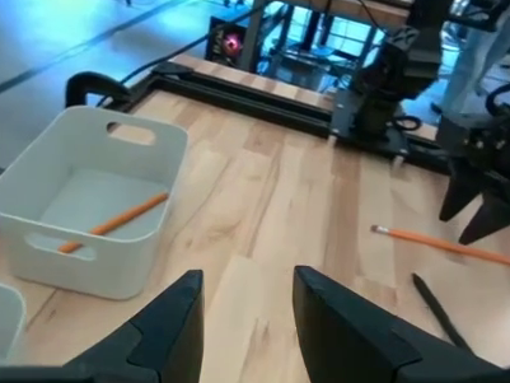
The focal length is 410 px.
1. Does the white bin seen at [84, 173] exceed the width that fits between gripper fingers opened to 100 millimeters? True or false?
True.
2. how far and which way, in camera directions (left/right, up/down, forward/back), is the white bin seen at [84, 173] from the orange pencil seen at [121, 222]? Report lengths in millimetres.
Left: 56 millimeters, up: 57 millimeters, forward: 56 millimeters.
